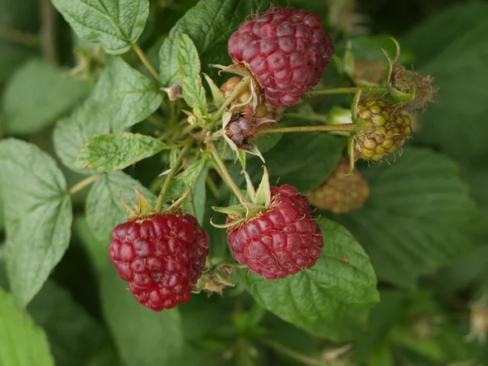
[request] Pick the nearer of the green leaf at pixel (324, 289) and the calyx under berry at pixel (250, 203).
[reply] the calyx under berry
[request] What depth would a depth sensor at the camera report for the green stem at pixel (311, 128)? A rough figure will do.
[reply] about 6 inches
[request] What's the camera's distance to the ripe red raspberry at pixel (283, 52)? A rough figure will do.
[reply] about 5 inches
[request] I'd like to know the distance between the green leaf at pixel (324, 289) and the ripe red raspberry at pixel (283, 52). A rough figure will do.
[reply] about 2 inches
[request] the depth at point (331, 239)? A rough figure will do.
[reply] about 6 inches
